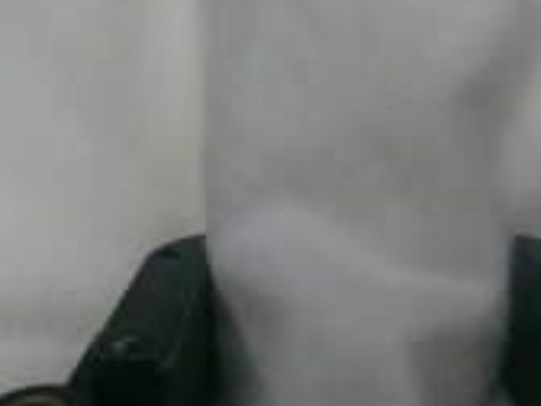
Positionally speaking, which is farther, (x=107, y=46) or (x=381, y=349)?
(x=107, y=46)

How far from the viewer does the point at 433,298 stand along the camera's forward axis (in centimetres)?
7.5

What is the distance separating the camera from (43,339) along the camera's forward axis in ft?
0.275

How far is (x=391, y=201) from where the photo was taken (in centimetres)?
7.8

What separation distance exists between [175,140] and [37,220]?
0.065 ft

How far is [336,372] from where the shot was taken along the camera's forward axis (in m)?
0.070

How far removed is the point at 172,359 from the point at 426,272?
1.17 inches

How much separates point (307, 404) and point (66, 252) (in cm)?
3.6

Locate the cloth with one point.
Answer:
[355,140]

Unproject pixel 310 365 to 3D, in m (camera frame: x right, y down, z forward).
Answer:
(0.004, 0.017, 0.071)

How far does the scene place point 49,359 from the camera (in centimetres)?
8.3

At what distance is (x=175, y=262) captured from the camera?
7.9cm

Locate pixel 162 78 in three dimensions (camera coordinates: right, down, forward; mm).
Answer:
(-14, -16, 91)

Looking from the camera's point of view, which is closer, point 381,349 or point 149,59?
point 381,349

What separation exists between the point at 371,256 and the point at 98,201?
1.38 inches

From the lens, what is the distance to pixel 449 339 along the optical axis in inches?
2.90

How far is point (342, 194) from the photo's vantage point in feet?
0.256
